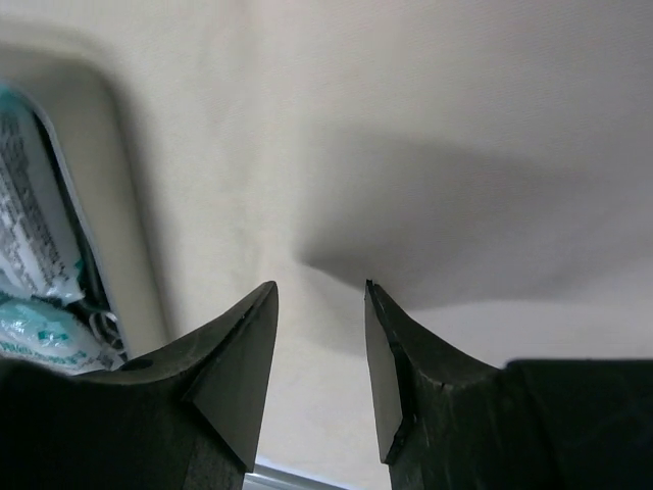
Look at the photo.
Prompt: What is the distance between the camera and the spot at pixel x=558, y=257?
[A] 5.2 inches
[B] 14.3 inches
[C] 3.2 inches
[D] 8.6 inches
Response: A

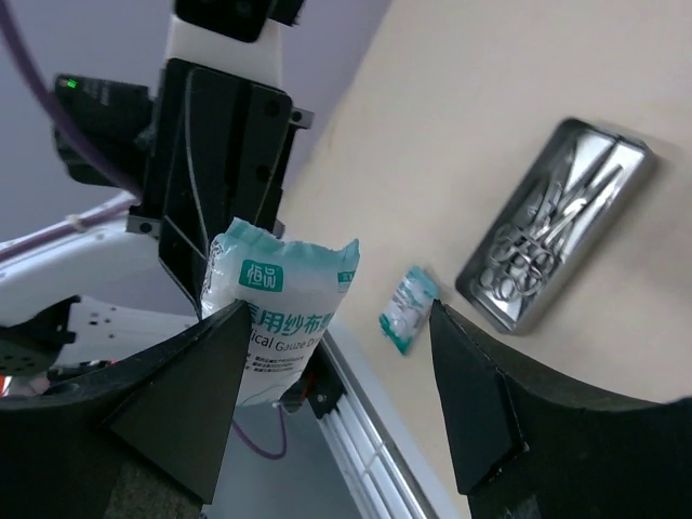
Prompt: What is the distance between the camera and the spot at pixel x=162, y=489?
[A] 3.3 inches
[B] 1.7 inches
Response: A

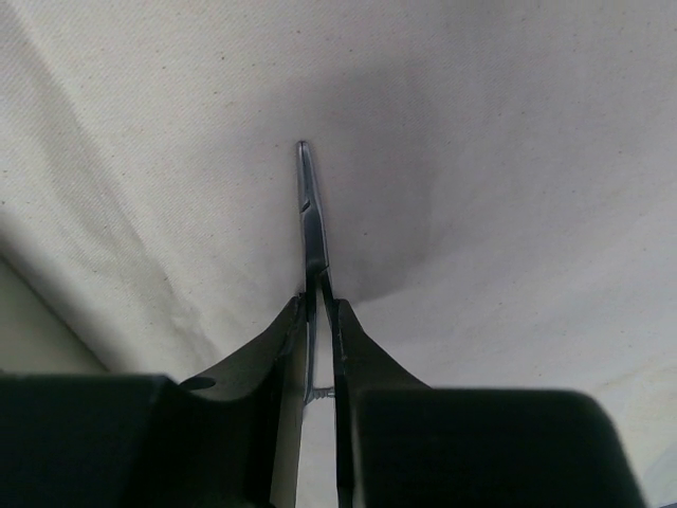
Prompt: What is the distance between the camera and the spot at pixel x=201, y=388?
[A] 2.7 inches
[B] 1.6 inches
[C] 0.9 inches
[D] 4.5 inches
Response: A

